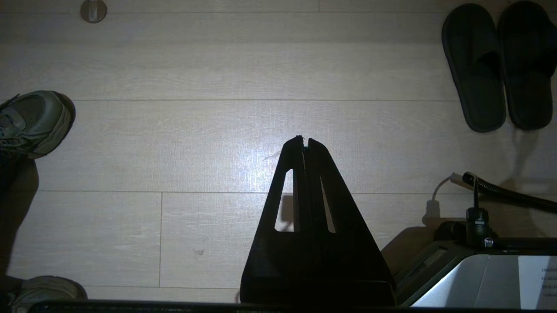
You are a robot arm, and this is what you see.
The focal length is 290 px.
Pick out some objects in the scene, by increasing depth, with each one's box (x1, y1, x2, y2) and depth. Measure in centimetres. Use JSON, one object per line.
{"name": "gray sneaker", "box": [8, 276, 87, 313], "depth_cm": 55.6}
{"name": "gray sneaker", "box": [0, 91, 75, 159], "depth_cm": 56.1}
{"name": "black slide sandal", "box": [498, 1, 557, 130], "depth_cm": 59.5}
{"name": "black slide sandal", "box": [442, 4, 506, 133], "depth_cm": 59.6}

